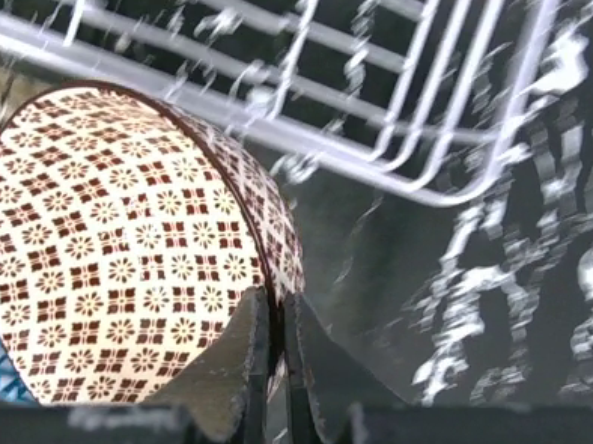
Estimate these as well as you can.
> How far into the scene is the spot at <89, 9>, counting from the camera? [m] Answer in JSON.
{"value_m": 0.309}
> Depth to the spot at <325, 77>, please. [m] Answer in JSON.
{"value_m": 0.336}
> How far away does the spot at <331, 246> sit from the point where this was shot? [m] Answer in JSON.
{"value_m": 0.348}
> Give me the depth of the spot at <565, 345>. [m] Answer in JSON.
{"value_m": 0.385}
